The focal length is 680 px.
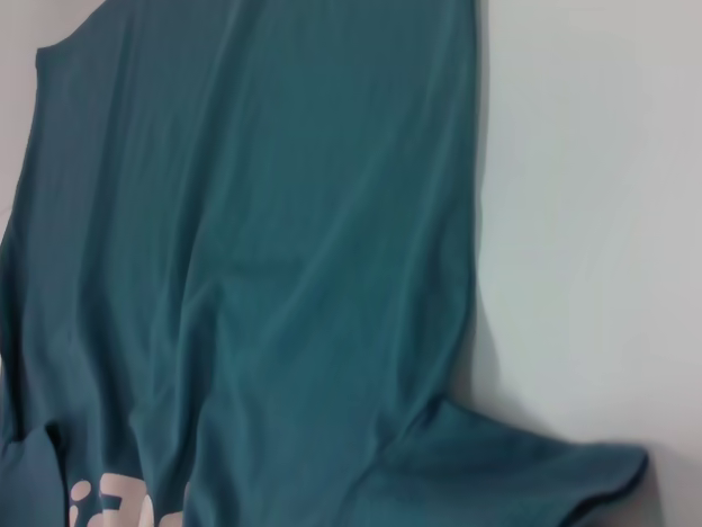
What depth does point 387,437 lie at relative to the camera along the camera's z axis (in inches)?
11.34

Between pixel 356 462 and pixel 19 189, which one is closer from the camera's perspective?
pixel 356 462

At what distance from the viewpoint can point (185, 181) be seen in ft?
1.489

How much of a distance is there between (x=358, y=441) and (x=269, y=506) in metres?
0.059

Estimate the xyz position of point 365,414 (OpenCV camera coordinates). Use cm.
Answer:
(0.6, 6.6, 29.9)

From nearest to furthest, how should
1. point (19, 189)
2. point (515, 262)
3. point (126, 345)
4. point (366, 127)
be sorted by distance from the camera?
point (515, 262) → point (366, 127) → point (126, 345) → point (19, 189)

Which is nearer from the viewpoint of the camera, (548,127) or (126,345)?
(548,127)

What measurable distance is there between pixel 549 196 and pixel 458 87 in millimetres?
80

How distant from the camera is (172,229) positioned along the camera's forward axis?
454 millimetres

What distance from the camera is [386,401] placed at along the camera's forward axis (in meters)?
0.294

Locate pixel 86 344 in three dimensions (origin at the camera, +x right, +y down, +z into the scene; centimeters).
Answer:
(-18.3, 5.6, 47.6)

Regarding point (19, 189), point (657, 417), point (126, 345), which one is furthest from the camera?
point (19, 189)

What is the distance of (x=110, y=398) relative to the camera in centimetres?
44.3

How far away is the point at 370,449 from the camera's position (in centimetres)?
29.1

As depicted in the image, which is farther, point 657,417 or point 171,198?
point 171,198

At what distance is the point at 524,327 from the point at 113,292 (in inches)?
12.93

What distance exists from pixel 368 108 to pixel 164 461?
0.730 ft

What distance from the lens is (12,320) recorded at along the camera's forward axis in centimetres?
58.5

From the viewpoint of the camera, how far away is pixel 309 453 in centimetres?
31.4

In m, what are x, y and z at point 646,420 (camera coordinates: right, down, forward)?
(0.097, 0.052, 0.226)

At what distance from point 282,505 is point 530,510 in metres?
0.125

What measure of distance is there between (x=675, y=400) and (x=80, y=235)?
46.3cm

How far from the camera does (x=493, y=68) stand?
0.315m
